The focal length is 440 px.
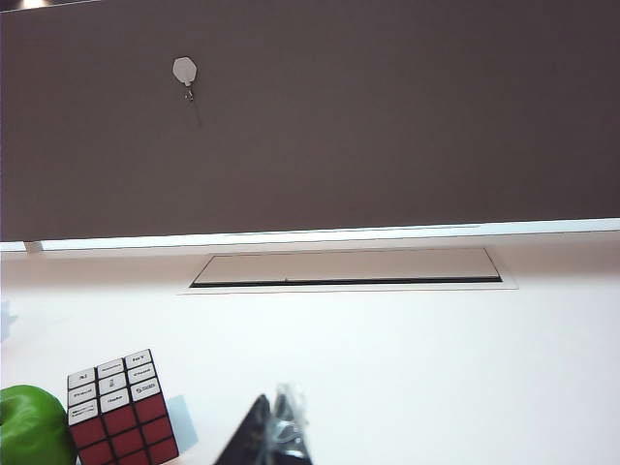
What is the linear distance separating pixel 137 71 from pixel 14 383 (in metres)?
0.39

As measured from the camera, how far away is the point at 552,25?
0.50m

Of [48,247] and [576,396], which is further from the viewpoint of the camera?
[48,247]

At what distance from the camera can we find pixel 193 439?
32.3 centimetres

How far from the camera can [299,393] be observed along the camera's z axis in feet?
1.17

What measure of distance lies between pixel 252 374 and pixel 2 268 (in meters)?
0.50

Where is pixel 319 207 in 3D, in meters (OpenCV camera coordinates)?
(0.005, -0.033, 0.619)

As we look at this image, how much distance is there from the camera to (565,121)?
536 millimetres

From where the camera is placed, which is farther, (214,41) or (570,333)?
(214,41)

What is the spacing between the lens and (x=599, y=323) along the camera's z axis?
407 mm

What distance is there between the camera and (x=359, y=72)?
0.54 m

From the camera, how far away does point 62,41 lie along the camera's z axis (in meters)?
0.56

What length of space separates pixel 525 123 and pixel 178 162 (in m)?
0.46

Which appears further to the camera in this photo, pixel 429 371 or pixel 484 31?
pixel 484 31

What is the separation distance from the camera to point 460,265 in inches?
20.99

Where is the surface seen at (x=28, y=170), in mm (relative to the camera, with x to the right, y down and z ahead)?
(-418, -89, 645)

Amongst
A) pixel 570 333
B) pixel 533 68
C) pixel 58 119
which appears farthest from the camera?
pixel 58 119

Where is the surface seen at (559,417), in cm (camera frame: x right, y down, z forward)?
(17.1, 13.1, 31.0)

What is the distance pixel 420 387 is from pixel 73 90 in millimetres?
566

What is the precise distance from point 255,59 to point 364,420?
43.2cm

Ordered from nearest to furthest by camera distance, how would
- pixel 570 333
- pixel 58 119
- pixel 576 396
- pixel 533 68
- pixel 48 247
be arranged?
pixel 576 396 → pixel 570 333 → pixel 533 68 → pixel 58 119 → pixel 48 247

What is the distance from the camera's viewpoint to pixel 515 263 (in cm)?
53.0

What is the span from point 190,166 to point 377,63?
285 millimetres
